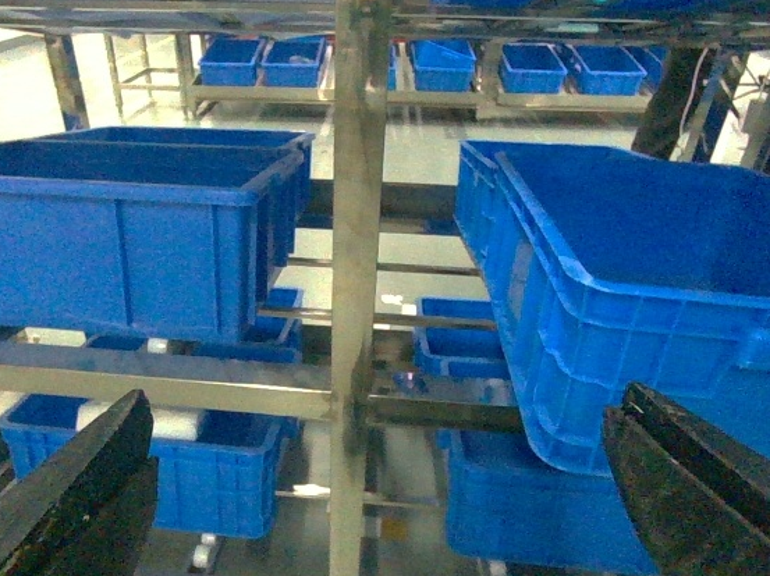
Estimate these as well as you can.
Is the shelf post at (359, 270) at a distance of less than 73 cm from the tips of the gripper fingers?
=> yes
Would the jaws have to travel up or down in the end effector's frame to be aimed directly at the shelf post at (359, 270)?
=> down
